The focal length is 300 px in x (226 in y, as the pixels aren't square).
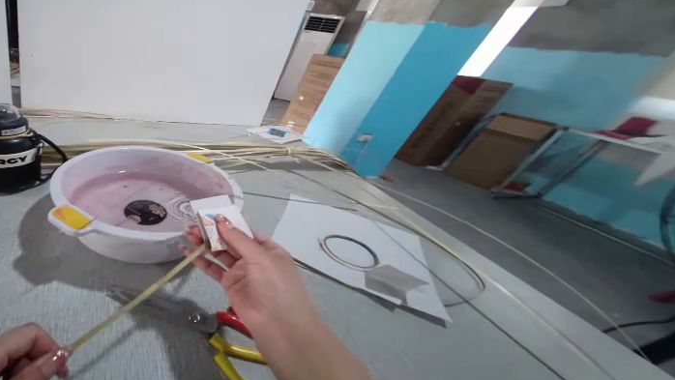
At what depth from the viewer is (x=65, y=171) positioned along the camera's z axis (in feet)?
1.070

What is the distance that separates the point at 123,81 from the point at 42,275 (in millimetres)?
733

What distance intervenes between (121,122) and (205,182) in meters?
0.536

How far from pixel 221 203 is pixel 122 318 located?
0.201 meters

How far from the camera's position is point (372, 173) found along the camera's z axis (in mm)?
3639

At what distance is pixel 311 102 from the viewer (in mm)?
3194

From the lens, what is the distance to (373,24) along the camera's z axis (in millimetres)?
2466

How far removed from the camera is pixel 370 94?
2.654 metres

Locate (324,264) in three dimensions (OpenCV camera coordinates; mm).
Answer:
(-24, 151, 563)

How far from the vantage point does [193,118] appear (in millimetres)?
940

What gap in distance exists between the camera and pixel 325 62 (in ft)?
9.973

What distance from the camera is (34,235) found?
0.321 m

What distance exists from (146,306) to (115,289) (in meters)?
0.046

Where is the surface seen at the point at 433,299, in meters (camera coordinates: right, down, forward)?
(0.111, 0.196, 0.607)

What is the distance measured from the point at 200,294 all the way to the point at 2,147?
0.411 m

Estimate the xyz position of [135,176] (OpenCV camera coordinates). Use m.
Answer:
(-0.354, -0.015, 0.508)

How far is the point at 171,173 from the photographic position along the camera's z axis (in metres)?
0.512

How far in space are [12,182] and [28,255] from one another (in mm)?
188
